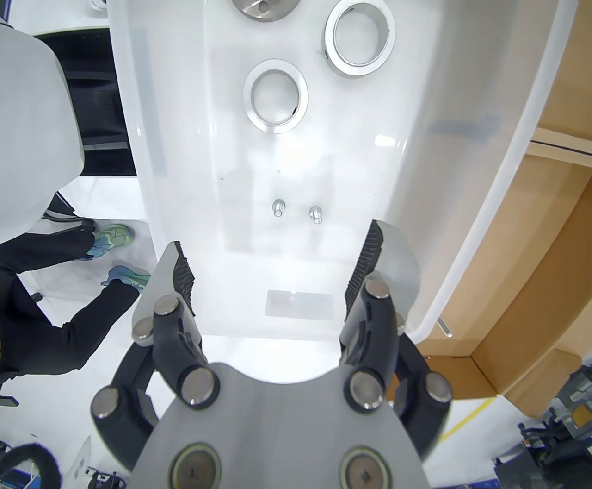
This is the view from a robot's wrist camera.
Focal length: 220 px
Along the camera's viewing axis, the surface at column 485, row 205 is 0.119 m out.
The camera is separated from the surface at column 484, row 210 by 0.120 m.
Weighing the surface at column 364, row 106 against the surface at column 138, row 141 for camera distance, the nearer is the surface at column 138, row 141.
Ranking the surface at column 356, row 14 and the surface at column 372, row 163 by depth, the farther comes out as the surface at column 372, row 163.
The camera sees the surface at column 437, row 97 at a depth of 0.154 m.
